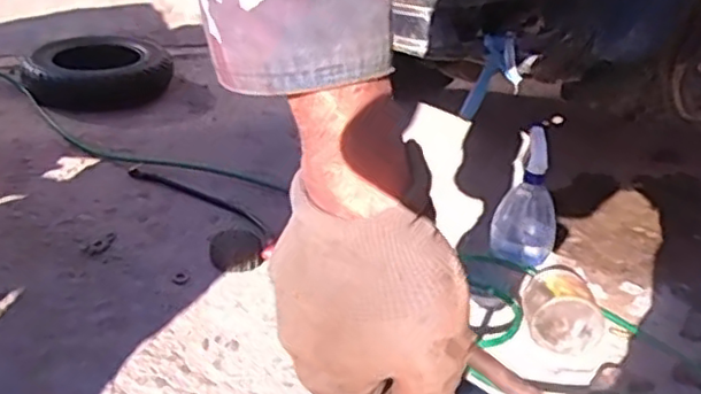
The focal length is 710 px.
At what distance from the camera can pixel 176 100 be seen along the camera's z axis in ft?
5.139

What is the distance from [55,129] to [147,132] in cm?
18.8

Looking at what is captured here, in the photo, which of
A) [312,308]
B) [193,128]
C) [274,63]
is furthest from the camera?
[193,128]

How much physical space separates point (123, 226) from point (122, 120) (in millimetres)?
441

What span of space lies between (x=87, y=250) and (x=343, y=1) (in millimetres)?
832

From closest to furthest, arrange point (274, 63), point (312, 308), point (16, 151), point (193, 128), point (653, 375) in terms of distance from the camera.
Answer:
point (274, 63), point (312, 308), point (653, 375), point (16, 151), point (193, 128)

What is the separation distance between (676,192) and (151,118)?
98.8cm

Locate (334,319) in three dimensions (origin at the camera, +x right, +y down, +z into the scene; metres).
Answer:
(-0.008, 0.052, 0.307)

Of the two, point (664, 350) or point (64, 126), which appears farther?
point (64, 126)

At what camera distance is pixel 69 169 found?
1226 millimetres

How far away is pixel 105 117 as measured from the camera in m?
1.433

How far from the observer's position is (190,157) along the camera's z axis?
128.5 centimetres

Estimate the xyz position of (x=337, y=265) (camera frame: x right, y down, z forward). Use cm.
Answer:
(-0.7, 2.9, 30.4)

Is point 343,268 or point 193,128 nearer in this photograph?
point 343,268

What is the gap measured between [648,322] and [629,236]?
22.8cm

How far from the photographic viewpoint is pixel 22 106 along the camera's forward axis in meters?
1.432

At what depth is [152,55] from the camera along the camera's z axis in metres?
1.554

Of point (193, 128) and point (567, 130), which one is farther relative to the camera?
point (567, 130)

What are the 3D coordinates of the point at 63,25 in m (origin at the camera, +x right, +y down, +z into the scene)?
(-0.777, -0.463, 1.817)

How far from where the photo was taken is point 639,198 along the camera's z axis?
1268 millimetres

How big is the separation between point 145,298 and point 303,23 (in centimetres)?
71.5

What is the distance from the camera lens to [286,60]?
280 mm

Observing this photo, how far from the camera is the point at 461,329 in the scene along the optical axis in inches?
12.12
